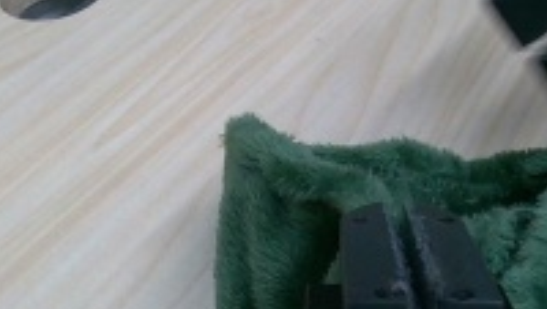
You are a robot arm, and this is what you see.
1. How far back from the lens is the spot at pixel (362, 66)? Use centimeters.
~26.2 centimeters
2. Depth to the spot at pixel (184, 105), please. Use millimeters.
~253 millimeters
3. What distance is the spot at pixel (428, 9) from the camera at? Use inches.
~11.3 inches
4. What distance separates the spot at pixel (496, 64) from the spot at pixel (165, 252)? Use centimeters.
~16.3 centimeters
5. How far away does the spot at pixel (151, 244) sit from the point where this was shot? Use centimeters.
~20.7 centimeters
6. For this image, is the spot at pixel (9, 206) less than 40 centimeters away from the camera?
Yep
